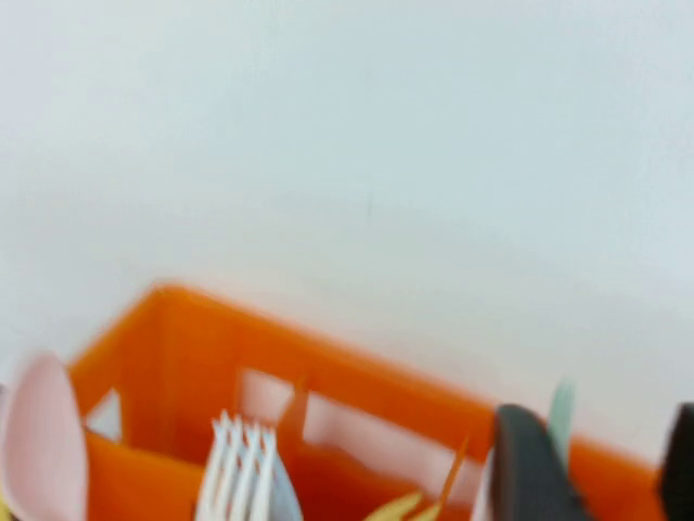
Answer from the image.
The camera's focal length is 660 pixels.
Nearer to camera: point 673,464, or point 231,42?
point 673,464
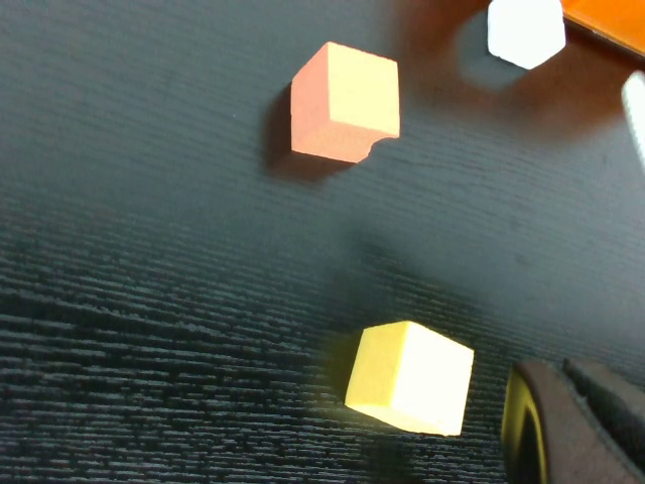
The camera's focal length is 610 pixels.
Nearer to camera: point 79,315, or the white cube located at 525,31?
point 79,315
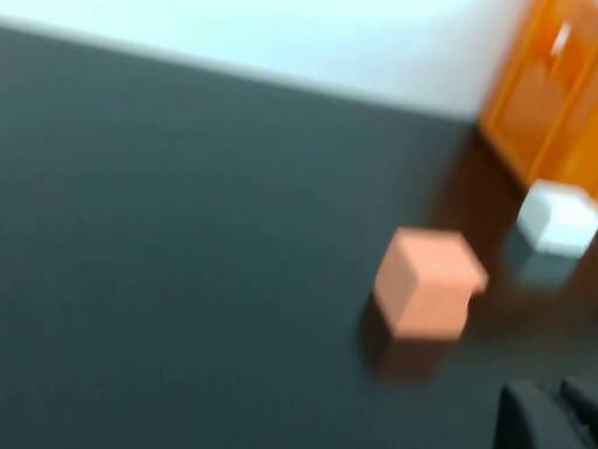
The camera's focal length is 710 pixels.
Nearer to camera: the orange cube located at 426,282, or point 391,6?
the orange cube located at 426,282
